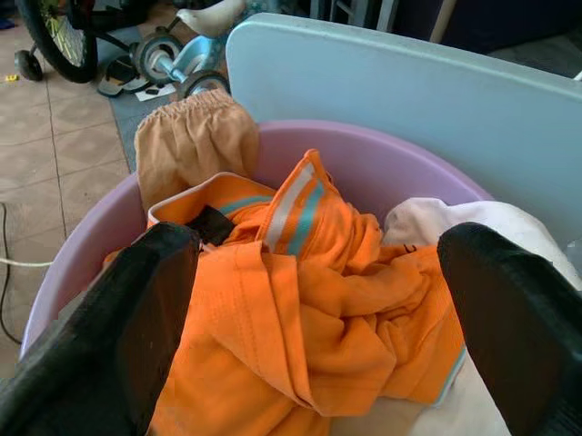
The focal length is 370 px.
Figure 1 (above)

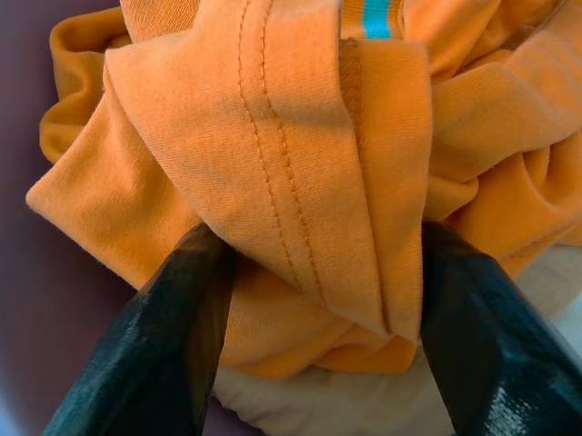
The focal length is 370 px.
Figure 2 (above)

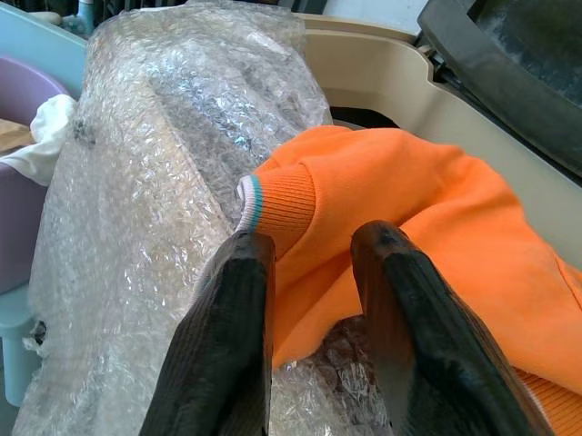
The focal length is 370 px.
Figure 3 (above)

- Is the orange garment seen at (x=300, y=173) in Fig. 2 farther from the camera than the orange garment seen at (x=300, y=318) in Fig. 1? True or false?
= False
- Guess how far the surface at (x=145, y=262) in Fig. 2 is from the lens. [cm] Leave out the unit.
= 9.5
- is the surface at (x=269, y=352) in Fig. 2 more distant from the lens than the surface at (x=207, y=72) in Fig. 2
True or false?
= True
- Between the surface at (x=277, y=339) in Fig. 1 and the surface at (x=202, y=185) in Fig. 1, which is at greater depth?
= surface at (x=202, y=185) in Fig. 1
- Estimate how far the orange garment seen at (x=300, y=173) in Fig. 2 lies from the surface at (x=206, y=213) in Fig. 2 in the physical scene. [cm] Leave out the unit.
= 2.2
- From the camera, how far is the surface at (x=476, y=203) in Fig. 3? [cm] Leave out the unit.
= 14.3
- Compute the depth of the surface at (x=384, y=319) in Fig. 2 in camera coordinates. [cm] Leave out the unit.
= 8.0
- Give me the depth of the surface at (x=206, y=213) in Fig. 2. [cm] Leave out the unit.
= 7.6
